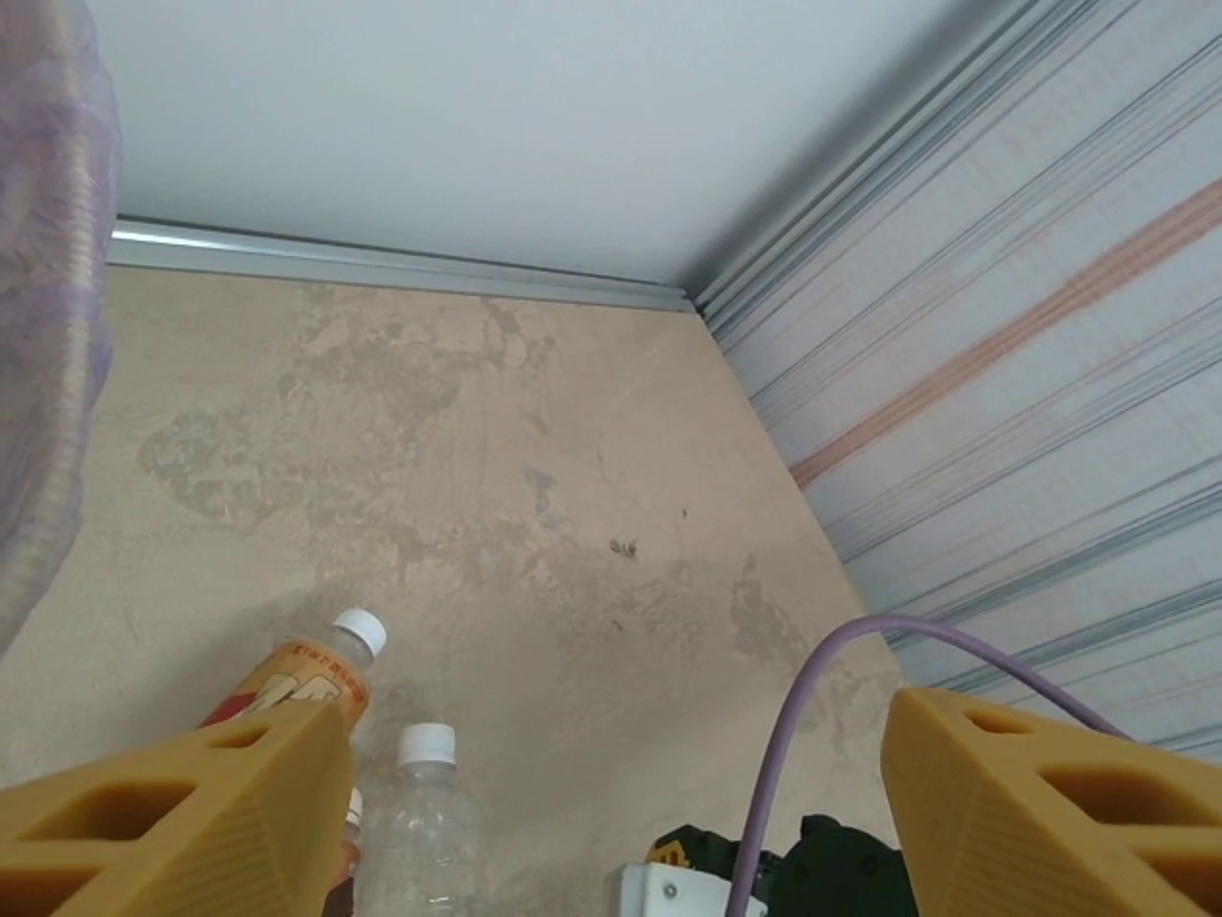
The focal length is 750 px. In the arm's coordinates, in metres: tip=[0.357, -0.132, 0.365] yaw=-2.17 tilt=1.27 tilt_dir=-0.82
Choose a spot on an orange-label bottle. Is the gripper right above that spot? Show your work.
Orange-label bottle: at (306, 679)
Going straight down, the gripper lands: below the picture
Offset right in the picture ≈ 0.027 m
Offset up in the picture ≈ 0.124 m
Picture right, in the arm's axes = (cos(yaw), sin(yaw)) = (cos(-2.17), sin(-2.17)) = (-0.564, -0.826)
Picture up, in the arm's axes = (-sin(yaw), cos(yaw)) = (0.826, -0.564)
Move = offset right × picture right + offset up × picture up = 0.027 × (-0.564, -0.826) + 0.124 × (0.826, -0.564) = (0.087, -0.092) m
Target = tip + move = (0.357, -0.132) + (0.087, -0.092) = (0.444, -0.224) m
Distance to move = √(0.087² + (-0.092)²) = 0.127 m
Lined up (within 0.02 m)? 0.127 ≥ 0.02, so no
